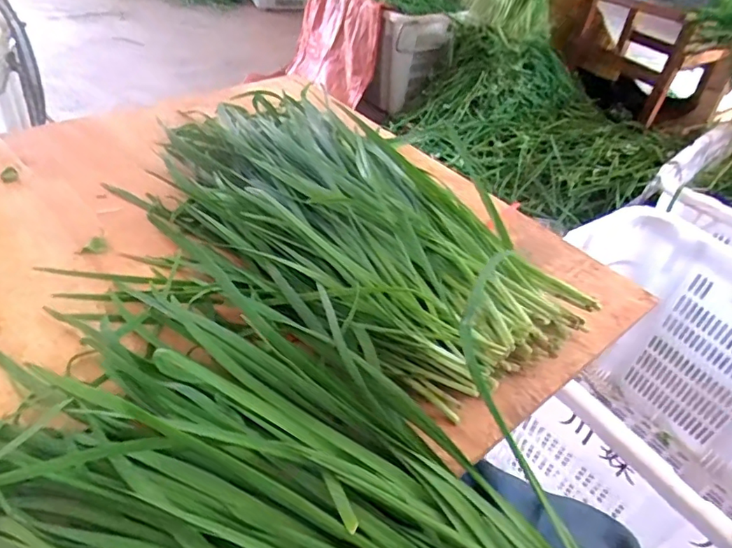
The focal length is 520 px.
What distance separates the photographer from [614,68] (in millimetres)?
2168

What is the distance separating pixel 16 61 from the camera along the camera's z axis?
52.24 inches

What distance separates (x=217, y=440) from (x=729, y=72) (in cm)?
199.6

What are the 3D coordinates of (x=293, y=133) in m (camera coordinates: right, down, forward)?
(-0.076, -0.147, 0.545)

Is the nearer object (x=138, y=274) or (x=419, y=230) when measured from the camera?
(x=419, y=230)

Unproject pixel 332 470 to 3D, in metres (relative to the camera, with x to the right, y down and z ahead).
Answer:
(-0.019, 0.108, 0.285)

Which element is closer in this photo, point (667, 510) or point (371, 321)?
point (371, 321)

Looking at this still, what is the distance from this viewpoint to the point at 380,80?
1811mm

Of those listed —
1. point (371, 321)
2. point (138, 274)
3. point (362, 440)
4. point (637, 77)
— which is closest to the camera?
point (362, 440)

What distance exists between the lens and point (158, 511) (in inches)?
10.39

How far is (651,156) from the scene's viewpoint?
1.469 meters

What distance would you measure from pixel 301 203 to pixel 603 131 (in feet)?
4.765

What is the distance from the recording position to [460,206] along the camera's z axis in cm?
48.3

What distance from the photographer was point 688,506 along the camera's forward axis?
0.508 m

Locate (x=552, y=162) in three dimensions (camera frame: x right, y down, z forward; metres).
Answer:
(0.548, -0.328, 1.526)

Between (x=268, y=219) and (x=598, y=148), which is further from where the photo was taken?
(x=598, y=148)

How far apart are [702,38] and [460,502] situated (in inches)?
77.56

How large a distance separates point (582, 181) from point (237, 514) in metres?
1.430

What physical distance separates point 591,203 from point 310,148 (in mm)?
1158

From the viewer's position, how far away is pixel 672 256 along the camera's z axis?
93.0cm

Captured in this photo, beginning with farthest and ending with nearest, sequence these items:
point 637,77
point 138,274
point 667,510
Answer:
point 637,77 → point 667,510 → point 138,274

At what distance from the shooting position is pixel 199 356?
37.2 cm

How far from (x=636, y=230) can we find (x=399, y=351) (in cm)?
71.0
